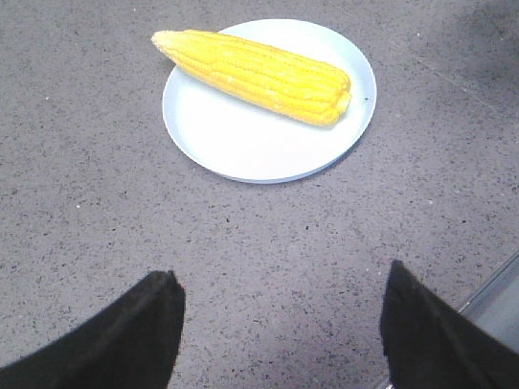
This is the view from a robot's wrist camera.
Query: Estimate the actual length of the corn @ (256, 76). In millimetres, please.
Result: About 185mm
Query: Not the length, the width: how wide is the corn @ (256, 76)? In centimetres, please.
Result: About 4.6cm
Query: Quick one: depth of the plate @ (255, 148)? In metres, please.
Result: About 0.390m
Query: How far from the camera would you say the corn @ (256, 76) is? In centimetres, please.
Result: About 37.8cm
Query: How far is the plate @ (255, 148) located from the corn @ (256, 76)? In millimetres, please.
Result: About 58mm
